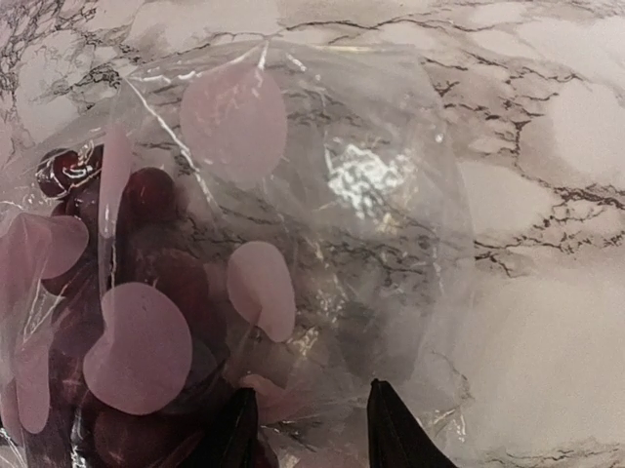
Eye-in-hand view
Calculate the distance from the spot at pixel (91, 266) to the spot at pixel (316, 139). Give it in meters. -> Straight line: 0.082 m.
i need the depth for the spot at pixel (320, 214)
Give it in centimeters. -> About 11.1 cm.
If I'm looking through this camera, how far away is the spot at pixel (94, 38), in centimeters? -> Depth: 15.4 cm.
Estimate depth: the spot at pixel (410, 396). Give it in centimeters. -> That's 9.8 cm.
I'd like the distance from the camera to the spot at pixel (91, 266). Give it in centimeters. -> It's about 7.7 cm away.
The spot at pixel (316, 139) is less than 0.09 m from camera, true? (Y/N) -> N
